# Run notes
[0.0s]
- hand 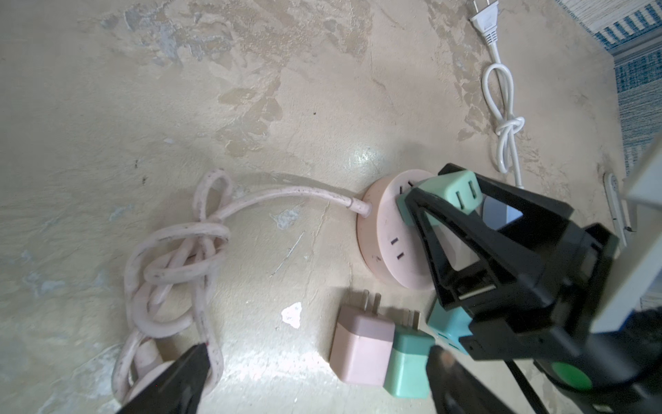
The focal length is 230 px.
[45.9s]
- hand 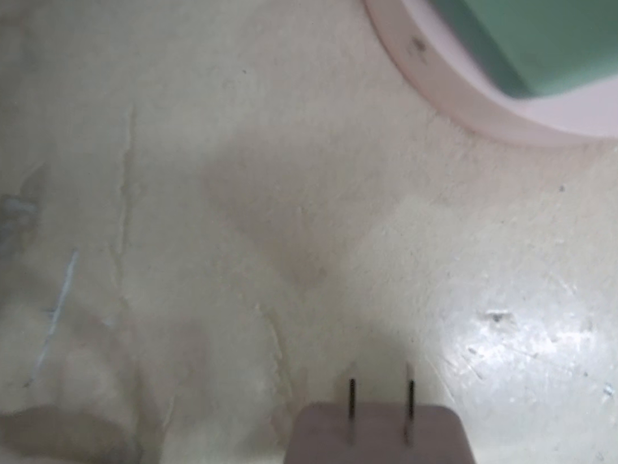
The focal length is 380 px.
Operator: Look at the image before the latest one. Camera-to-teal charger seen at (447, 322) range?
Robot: approximately 21.4cm
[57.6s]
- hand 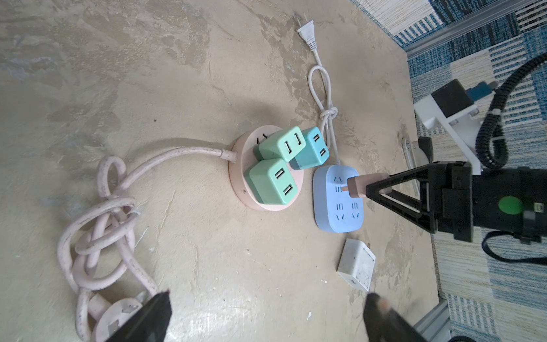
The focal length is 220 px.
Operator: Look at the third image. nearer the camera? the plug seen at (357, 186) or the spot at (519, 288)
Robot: the plug seen at (357, 186)
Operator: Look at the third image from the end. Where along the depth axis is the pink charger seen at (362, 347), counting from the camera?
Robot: approximately 17.1cm
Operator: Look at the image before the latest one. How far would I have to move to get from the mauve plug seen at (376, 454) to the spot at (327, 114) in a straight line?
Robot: approximately 7.5cm
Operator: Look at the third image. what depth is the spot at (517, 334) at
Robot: approximately 56.9cm
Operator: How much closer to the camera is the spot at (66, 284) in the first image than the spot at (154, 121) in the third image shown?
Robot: 8.8cm
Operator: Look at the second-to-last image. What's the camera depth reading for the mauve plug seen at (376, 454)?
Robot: approximately 7.8cm
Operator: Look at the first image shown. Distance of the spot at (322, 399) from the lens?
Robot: approximately 18.3cm
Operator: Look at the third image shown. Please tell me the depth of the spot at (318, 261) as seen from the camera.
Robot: approximately 34.8cm
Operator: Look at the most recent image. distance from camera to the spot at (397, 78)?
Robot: approximately 63.9cm
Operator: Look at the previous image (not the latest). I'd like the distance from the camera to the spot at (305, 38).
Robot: approximately 9.7cm
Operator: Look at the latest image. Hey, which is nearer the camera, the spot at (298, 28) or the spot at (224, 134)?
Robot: the spot at (224, 134)
